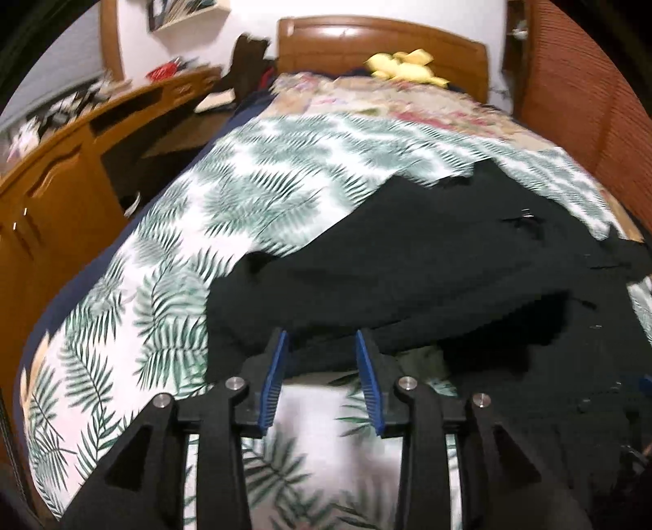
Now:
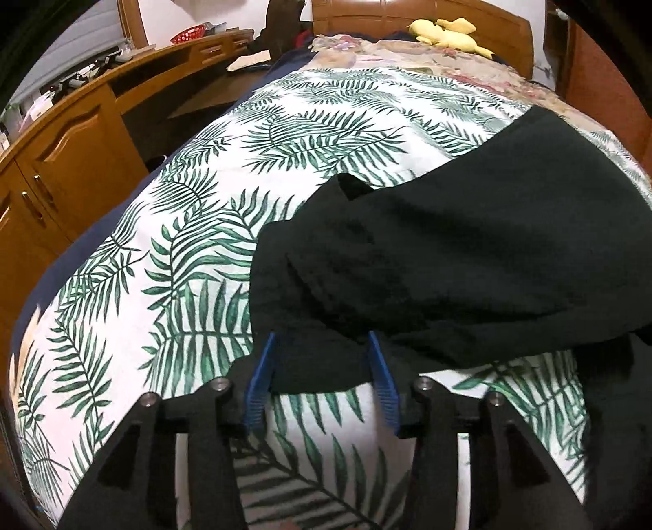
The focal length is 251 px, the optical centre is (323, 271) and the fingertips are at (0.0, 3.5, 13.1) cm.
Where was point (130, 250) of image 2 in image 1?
[120, 292]
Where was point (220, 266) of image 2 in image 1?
[185, 307]
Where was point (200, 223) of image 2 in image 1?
[171, 275]
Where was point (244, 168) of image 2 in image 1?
[199, 232]
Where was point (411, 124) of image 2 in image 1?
[332, 183]
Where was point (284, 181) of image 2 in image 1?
[226, 244]
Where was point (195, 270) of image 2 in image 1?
[169, 310]
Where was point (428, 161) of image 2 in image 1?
[331, 222]
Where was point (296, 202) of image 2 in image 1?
[233, 261]
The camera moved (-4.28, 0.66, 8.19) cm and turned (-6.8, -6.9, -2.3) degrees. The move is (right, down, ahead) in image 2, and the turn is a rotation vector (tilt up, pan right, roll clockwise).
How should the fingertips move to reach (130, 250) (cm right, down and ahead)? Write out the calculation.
Match in image 1: (120, 292)
Lens distortion: too large to triangulate
Depth by eye ~ 16.8 cm
Right of the camera ~ -16.6 cm
Down from the camera ~ -1.8 cm
Offset = (right, down, depth) - fingertips = (-16.6, -1.8, 16.8) - (0.0, 3.5, 13.1) = (-16.6, -5.3, 3.7) cm
Would closing now pinch that exact spot? no
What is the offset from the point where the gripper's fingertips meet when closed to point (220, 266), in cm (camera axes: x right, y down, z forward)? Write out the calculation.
Match in image 1: (185, 307)
Lens distortion: too large to triangulate
Depth by eye ~ 14.9 cm
Right of the camera ~ -6.5 cm
Down from the camera ~ -0.3 cm
Offset = (right, down, depth) - fingertips = (-6.5, -0.3, 14.9) - (0.0, 3.5, 13.1) = (-6.5, -3.8, 1.8) cm
Would closing now pinch that exact spot? no
